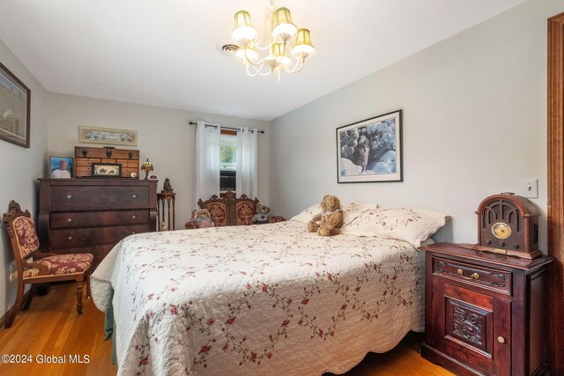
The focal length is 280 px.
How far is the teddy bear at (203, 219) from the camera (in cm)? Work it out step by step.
Edges: (192, 221), (213, 221)
Actual size ≈ 29.7 cm
Size in the image = 213 − 192 = 21 px
Depth = focal length × actual size / size in the image = 280 × 29.7 / 21 = 396.0 cm
